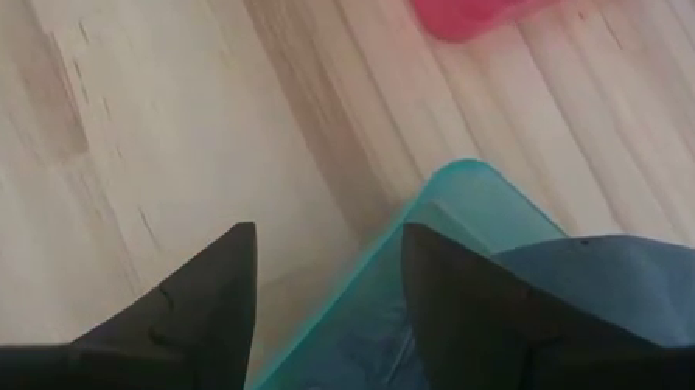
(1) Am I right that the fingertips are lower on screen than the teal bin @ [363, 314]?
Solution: no
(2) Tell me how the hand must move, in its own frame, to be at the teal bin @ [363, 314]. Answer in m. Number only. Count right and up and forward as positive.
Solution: +0.020, -0.078, +0.077
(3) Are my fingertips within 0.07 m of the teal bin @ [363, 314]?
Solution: no
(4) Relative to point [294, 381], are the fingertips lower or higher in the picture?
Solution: higher
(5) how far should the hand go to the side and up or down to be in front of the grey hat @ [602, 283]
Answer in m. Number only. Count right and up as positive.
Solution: +0.096, -0.044
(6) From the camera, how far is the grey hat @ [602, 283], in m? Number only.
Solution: 0.170
